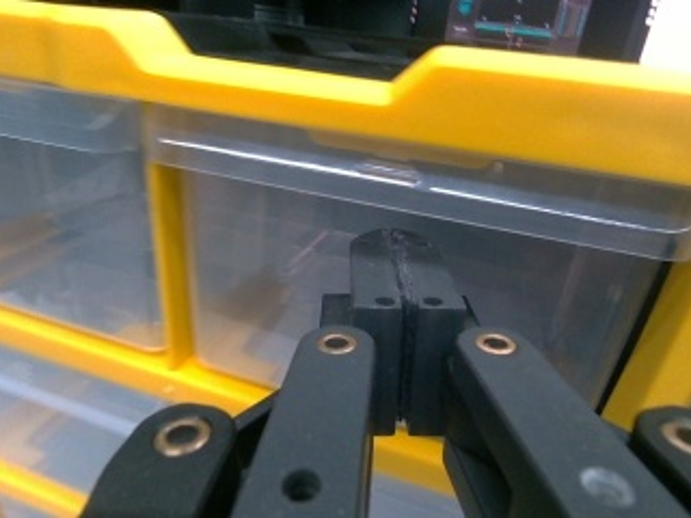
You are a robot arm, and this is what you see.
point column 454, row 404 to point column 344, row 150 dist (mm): 55
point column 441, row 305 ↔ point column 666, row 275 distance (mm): 51
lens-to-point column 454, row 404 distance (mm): 80
